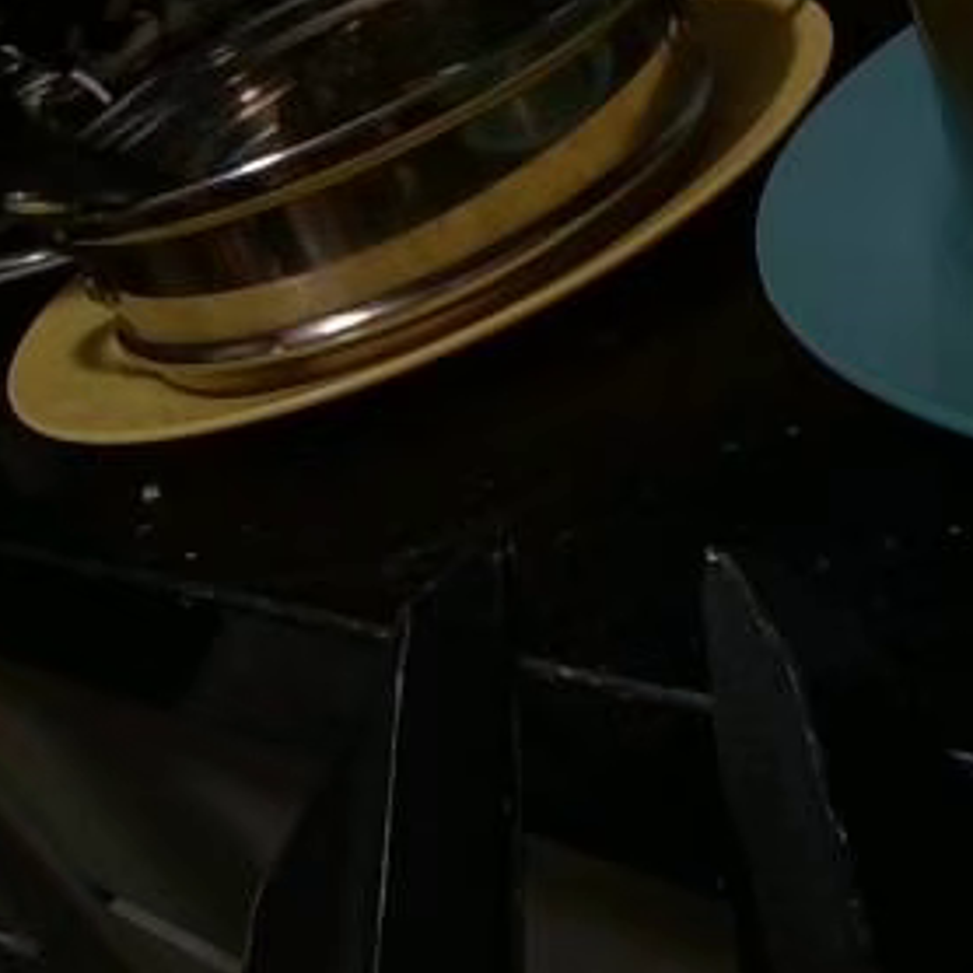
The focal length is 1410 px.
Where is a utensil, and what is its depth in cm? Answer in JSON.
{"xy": [449, 117], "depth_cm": 26.9}
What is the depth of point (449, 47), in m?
0.368
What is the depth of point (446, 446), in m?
0.260
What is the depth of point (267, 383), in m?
0.291
